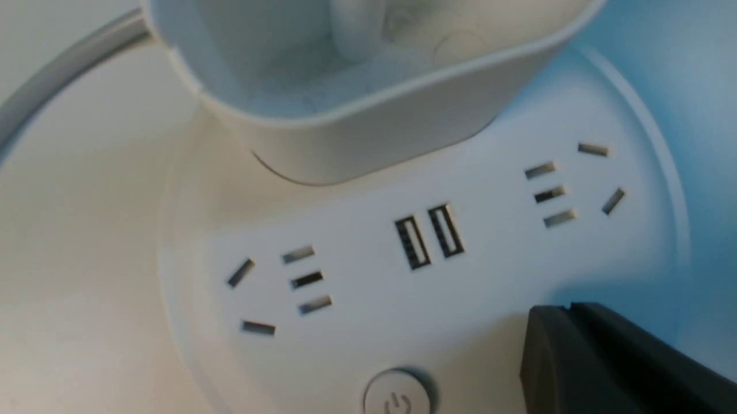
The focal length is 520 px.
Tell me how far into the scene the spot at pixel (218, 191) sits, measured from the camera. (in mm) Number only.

136

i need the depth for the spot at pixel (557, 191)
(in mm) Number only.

137

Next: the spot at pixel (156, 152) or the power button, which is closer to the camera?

power button

